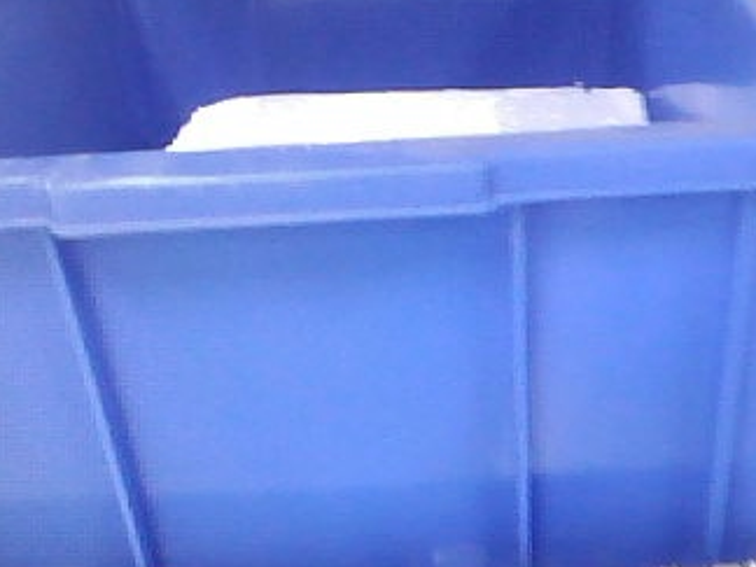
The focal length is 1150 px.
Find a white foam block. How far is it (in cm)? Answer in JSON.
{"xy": [430, 113], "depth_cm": 59.1}
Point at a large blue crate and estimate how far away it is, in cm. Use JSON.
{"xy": [115, 367], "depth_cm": 37.1}
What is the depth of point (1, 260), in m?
0.346
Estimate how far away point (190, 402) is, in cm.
38.0
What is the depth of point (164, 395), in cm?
37.7
